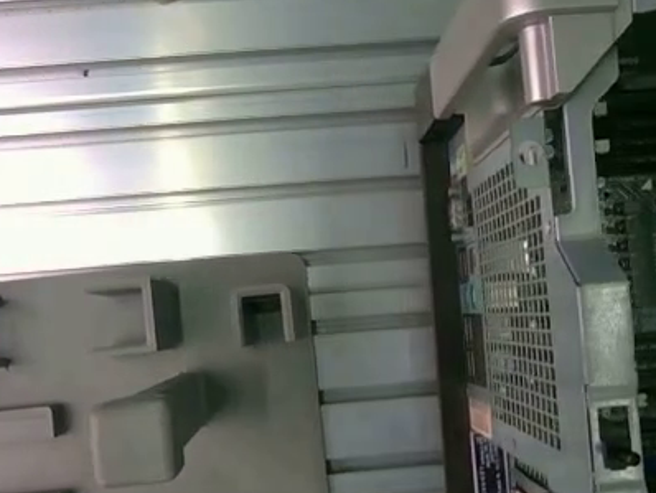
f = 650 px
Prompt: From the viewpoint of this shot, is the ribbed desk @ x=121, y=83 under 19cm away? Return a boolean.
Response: false

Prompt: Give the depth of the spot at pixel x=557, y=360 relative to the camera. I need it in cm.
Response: roughly 22.6cm

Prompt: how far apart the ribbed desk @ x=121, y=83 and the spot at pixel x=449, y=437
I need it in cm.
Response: roughly 27.4cm

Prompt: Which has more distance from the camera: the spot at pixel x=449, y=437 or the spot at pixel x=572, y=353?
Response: the spot at pixel x=449, y=437

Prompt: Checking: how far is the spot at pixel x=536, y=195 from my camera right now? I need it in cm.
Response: roughly 23.9cm

